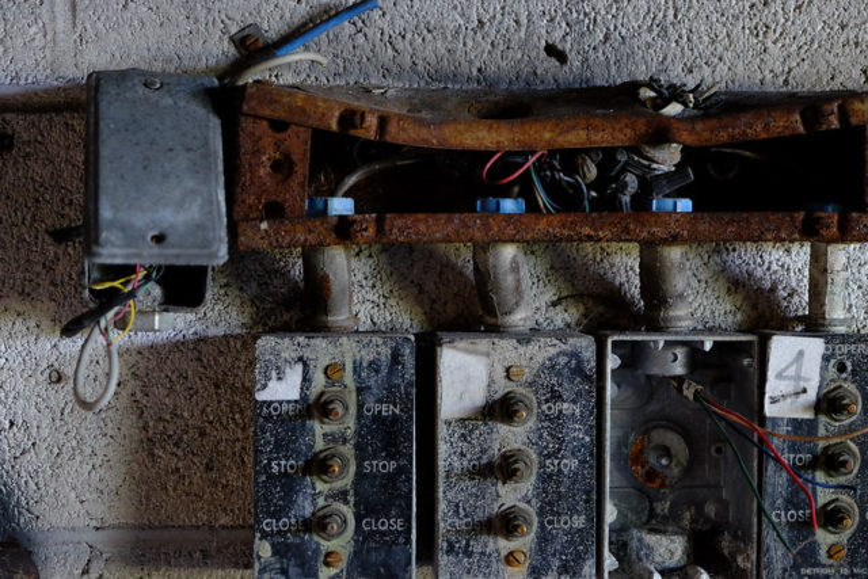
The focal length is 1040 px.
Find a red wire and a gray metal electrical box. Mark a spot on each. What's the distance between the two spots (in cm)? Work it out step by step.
Red wire: pixel (773, 452), depth ≈ 73.1 cm
Gray metal electrical box: pixel (153, 170), depth ≈ 68.9 cm
Gap across the image ≈ 46.8 cm
Depth gap = 73.1 - 68.9 = 4.2 cm
Distance = sqrt(gap across the image^2 + depth gap^2) = sqrt(46.8^2 + 4.2^2) = 47.0 cm
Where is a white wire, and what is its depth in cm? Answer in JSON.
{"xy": [83, 368], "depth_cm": 72.2}
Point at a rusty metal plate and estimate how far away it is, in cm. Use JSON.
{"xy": [270, 170], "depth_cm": 70.6}
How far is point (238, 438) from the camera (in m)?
0.793
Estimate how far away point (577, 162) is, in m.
0.731
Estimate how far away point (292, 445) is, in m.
0.718
